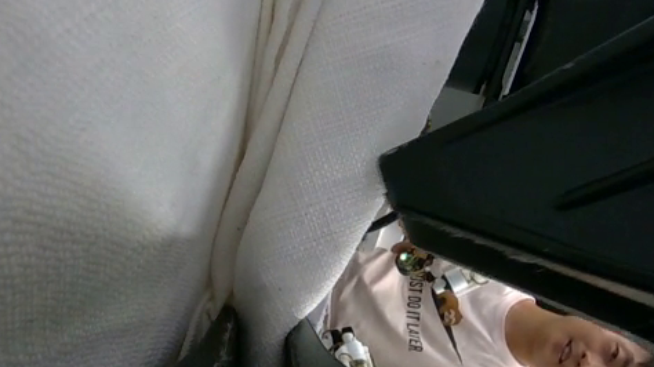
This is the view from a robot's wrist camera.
Question: does the gripper need to shift left to line up with the cloth at (22,119)
Write 1 for yes and 0 for no.
Answer: 1

